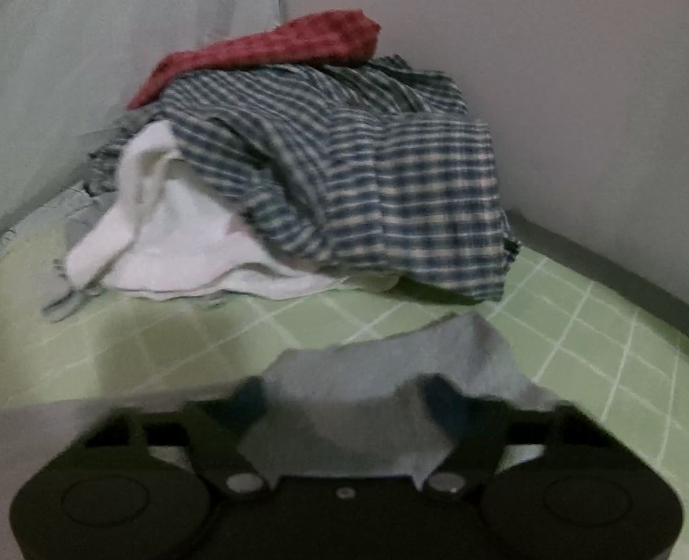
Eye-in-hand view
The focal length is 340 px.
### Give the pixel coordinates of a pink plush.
Not found.

### The point at column 430, row 200 — depth (m)? Just the number.
0.171

### Where in the image do you see a wall, and how far from the camera (in m)?
column 573, row 93, 0.222 meters

### Is the point at column 68, row 352 more than 0.09 meters from where the picture was taken? Yes or no?
Yes.

